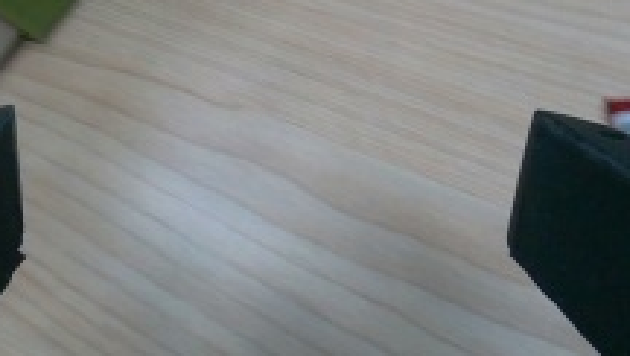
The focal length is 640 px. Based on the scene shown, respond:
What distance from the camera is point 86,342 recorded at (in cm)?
15.0

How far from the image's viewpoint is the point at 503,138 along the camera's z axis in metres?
0.187

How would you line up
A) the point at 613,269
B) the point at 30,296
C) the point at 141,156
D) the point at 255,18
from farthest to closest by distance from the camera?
1. the point at 255,18
2. the point at 141,156
3. the point at 30,296
4. the point at 613,269

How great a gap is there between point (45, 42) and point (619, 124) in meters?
0.174

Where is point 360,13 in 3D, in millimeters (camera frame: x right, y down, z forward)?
(15, -55, 211)

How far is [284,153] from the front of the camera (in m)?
0.181

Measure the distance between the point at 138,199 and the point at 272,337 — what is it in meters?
0.052

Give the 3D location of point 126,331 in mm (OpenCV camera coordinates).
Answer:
(-46, 37, 153)

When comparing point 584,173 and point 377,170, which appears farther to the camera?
point 377,170

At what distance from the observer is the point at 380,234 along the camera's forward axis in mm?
170

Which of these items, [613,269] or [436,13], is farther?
[436,13]

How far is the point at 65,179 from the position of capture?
173mm

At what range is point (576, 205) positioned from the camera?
0.092 meters

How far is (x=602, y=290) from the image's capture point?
8.8 cm

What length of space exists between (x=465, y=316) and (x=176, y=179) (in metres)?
0.081

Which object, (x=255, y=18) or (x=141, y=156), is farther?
(x=255, y=18)

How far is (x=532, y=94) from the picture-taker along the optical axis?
19.6 centimetres

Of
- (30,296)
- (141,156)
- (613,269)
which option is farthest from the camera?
(141,156)

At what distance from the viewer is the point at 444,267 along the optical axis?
0.167m

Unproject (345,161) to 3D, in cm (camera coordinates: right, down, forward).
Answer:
(0.8, -0.5, 18.1)

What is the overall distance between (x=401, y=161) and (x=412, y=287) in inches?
1.41

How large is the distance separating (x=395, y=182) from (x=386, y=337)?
0.042m

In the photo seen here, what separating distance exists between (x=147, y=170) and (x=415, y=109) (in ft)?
0.261
